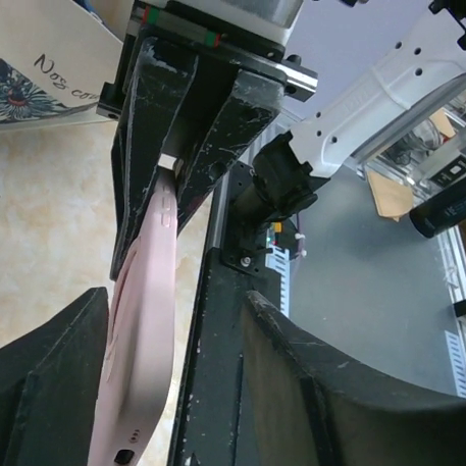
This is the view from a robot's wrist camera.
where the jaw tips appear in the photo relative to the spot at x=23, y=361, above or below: above
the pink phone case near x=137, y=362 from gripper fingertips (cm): 2.7
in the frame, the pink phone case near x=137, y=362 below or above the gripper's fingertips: below
